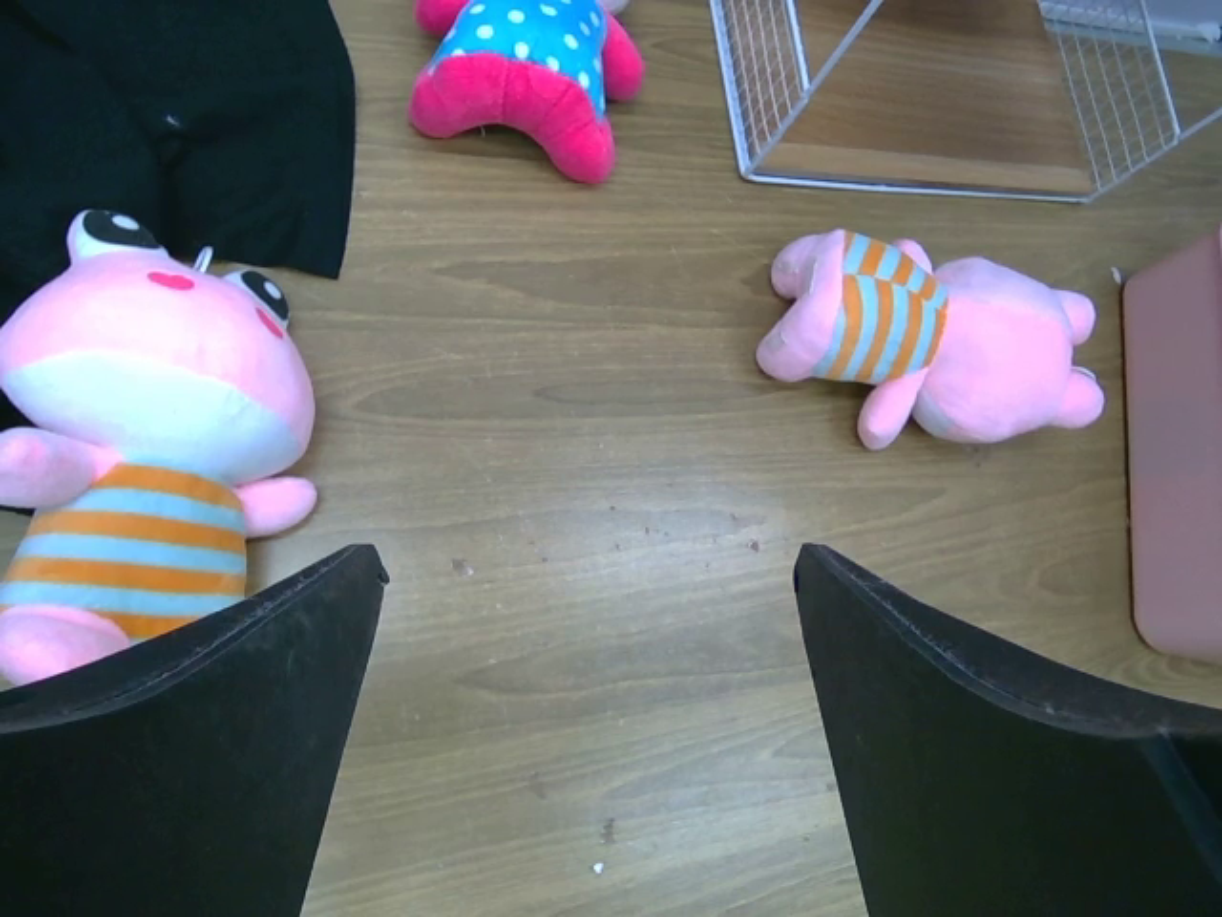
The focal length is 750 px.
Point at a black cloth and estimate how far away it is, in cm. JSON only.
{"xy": [193, 115], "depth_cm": 38.0}
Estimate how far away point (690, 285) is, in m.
0.461
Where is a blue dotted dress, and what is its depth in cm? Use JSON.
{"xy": [554, 33], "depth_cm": 38.9}
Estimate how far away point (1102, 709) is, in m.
0.068
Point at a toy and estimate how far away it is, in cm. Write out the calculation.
Pixel: (961, 344)
Endpoints: (774, 326), (1093, 375)
Size in the image = √((1093 − 774)² + (375 − 326)²) = 323 px
Real size ≈ 19.7 cm
Depth = focal length × real size / size in the image = 750 × 19.7 / 323 = 45.7 cm
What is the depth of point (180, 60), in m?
0.387
